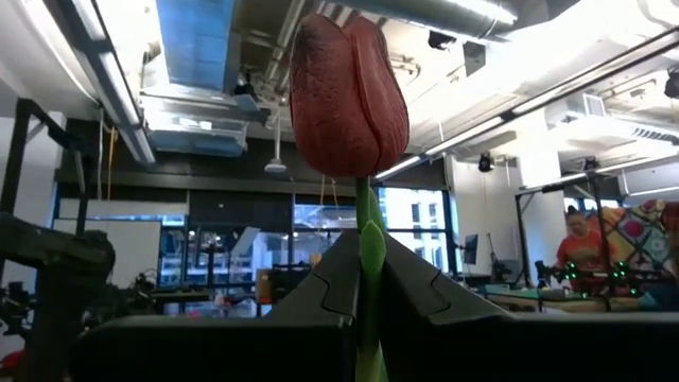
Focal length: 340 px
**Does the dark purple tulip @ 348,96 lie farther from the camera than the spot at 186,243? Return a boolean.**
False

